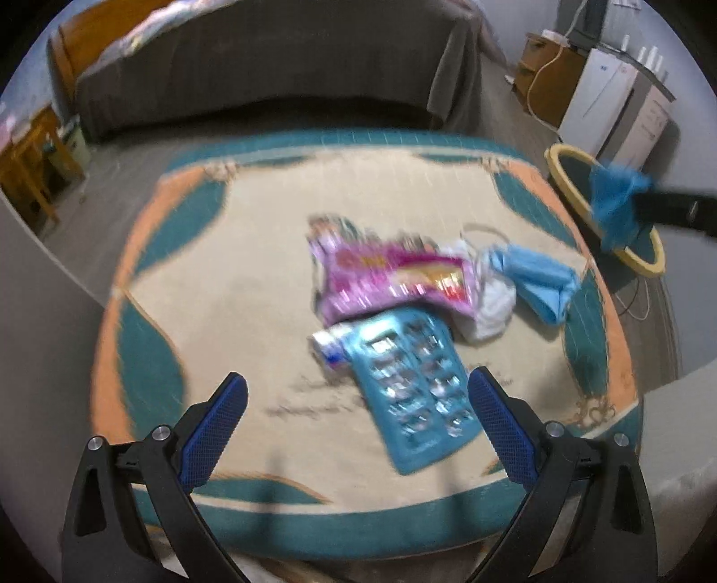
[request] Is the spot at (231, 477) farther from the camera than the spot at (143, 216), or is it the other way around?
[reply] the spot at (143, 216)
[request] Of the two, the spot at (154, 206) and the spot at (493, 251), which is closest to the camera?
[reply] the spot at (493, 251)
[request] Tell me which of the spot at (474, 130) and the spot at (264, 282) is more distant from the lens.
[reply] the spot at (474, 130)
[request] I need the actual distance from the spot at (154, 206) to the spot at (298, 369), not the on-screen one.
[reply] 25.2 cm
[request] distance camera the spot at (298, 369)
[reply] 17.4 cm
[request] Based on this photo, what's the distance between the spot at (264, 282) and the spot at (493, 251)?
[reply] 17.9 cm
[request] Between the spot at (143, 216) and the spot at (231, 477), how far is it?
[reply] 27.8 cm
